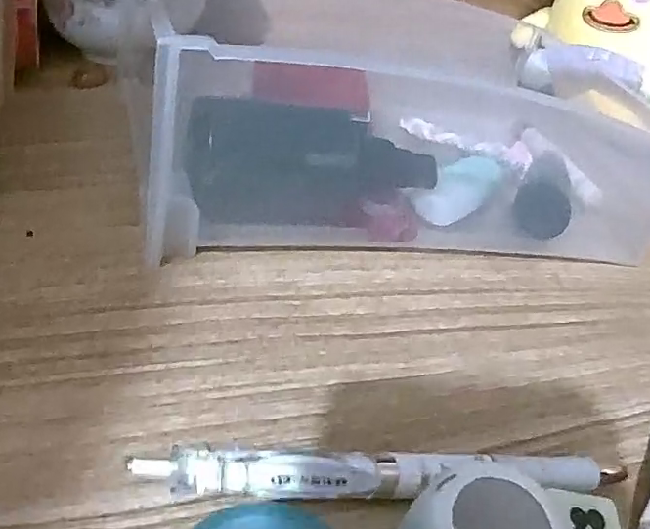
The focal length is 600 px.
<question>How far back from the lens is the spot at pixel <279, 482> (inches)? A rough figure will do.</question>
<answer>5 inches</answer>
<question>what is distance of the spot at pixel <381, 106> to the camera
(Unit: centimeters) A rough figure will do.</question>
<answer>18 centimeters</answer>
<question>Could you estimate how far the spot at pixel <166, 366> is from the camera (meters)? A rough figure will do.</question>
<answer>0.16 meters</answer>
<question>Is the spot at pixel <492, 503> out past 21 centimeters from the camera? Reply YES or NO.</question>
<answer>NO</answer>
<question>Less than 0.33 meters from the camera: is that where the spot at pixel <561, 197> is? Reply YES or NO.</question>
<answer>YES</answer>
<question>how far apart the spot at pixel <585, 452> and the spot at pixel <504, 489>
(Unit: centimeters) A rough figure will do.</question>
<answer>7 centimeters</answer>
